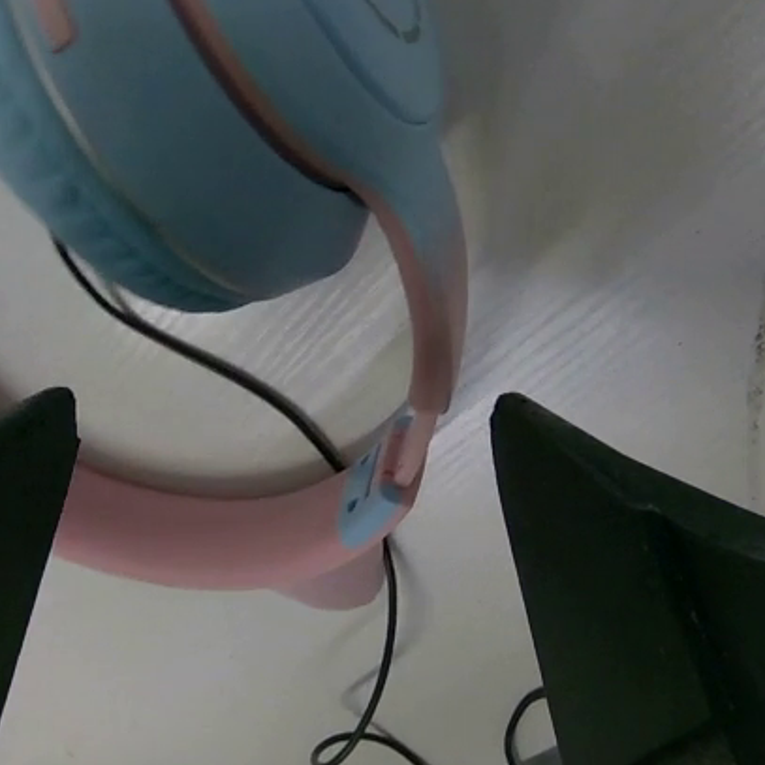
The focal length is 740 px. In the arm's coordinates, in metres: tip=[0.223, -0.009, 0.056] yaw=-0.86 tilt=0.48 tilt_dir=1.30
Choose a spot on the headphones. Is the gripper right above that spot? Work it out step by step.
Headphones: pixel (187, 57)
Spot straight below the gripper: (335, 316)
Gap right in the image ≈ -0.002 m
Gap up in the image ≈ 0.071 m
Image right, in the arm's axes = (cos(yaw), sin(yaw)) = (cos(-0.86), sin(-0.86)) = (0.652, -0.758)
Image up, in the arm's axes = (-sin(yaw), cos(yaw)) = (0.758, 0.652)
Move = gap right × image right + gap up × image up = -0.002 × (0.652, -0.758) + 0.071 × (0.758, 0.652) = (0.053, 0.048) m
Target = tip + move = (0.223, -0.009) + (0.053, 0.048) = (0.276, 0.039) m
Length of the move = √(0.053² + 0.048²) = 0.072 m
Lined up (within 0.02 m)? 0.072 ≥ 0.02, so no
